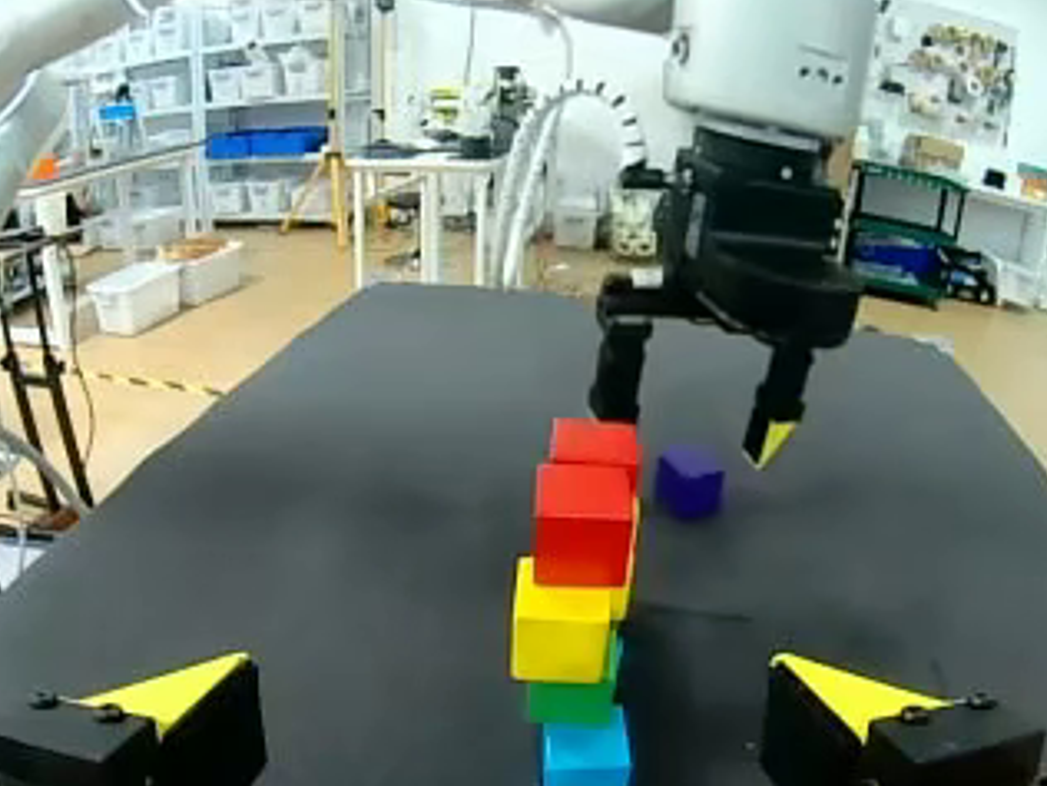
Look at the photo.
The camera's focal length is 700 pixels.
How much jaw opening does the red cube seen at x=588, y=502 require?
About 2.9 cm.

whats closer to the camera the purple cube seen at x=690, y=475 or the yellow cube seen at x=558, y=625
The nearer one is the yellow cube.

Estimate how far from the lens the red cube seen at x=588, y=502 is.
The red cube seen at x=588, y=502 sits about 21.6 cm away.

